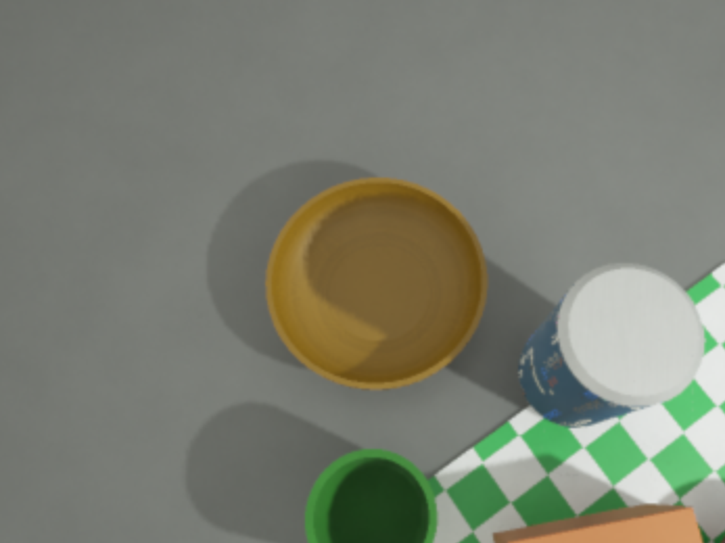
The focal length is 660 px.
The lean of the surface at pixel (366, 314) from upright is 90 degrees.
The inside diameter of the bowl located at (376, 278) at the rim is 12.5 centimetres.
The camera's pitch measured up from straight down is 18 degrees.
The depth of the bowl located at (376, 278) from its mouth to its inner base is 3.2 centimetres.
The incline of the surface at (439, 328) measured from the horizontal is 31 degrees.
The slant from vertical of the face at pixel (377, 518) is 90 degrees.
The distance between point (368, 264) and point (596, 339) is 18.0 centimetres.
